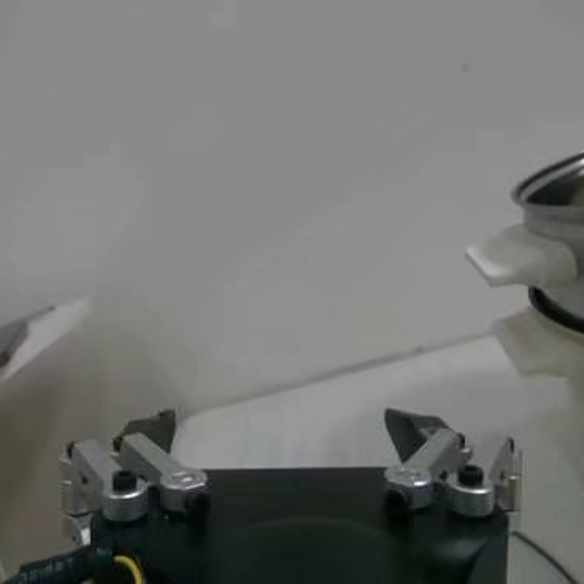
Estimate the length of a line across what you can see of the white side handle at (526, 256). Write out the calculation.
True size ≈ 6.6 cm
Edges: (467, 256), (573, 256)
Apparent size = 573 - 467 = 106 px
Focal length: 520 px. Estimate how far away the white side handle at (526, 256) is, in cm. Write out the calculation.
Distance from the camera = focal length * true size / apparent size = 520 * 6.6 / 106 = 32.4 cm
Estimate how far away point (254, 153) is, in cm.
64.5
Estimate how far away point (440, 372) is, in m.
0.622
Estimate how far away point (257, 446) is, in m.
0.591
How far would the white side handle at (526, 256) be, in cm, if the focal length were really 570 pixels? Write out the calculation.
Distance from the camera = focal length * true size / apparent size = 570 * 6.6 / 106 = 35.5 cm
